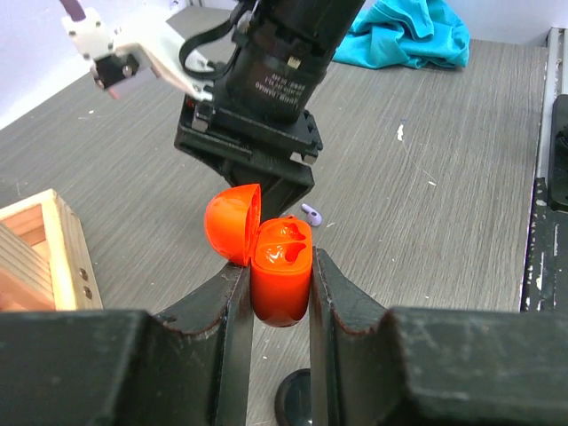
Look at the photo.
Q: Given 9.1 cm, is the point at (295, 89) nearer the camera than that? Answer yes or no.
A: no
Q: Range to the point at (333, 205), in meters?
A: 0.370 m
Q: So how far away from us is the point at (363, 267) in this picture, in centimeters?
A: 32.0 cm
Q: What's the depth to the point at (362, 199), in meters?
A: 0.371 m
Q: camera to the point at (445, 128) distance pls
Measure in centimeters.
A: 43.3 cm
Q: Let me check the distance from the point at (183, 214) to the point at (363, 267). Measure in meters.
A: 0.200 m
